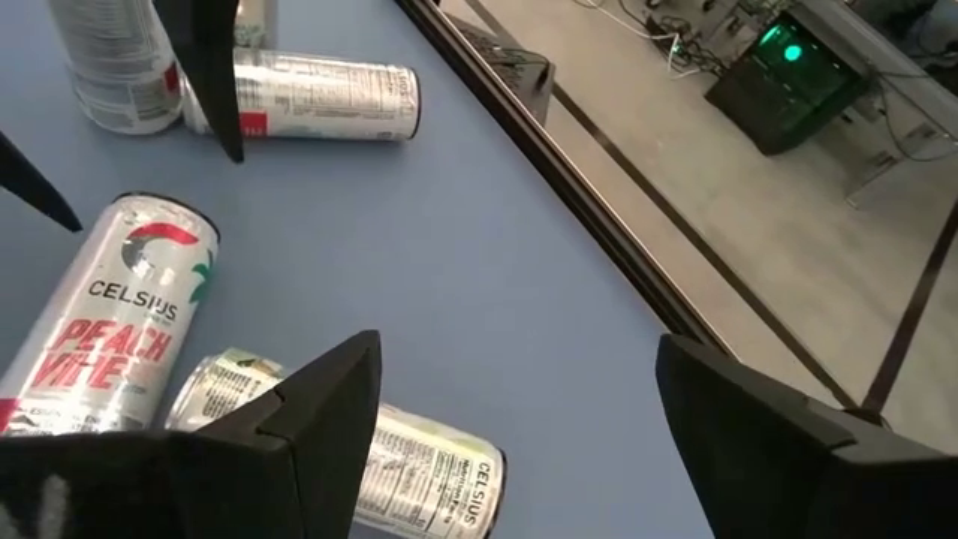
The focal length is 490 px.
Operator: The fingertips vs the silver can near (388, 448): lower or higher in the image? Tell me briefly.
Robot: The fingertips are higher in the image.
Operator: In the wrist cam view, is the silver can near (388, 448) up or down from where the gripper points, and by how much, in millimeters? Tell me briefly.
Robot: Offset is 103 mm down.
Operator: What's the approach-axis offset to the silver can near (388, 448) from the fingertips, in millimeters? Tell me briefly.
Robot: Something like 88 mm.
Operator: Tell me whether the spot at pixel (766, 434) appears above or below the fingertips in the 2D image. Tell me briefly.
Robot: The spot at pixel (766, 434) appears below the fingertips in the 2D image.
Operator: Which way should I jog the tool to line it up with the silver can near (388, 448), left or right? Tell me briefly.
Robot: The answer is left.
